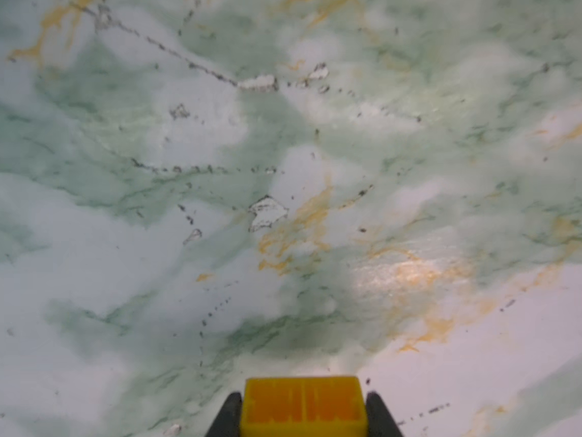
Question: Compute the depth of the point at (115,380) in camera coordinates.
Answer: Approximately 4.8 inches

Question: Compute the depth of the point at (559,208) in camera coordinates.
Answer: Approximately 4.4 inches

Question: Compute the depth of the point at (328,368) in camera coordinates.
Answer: Approximately 4.9 inches

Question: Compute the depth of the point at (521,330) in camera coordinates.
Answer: Approximately 4.8 inches

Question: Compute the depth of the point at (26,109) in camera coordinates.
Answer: Approximately 3.8 inches

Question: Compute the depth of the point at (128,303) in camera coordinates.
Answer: Approximately 4.5 inches

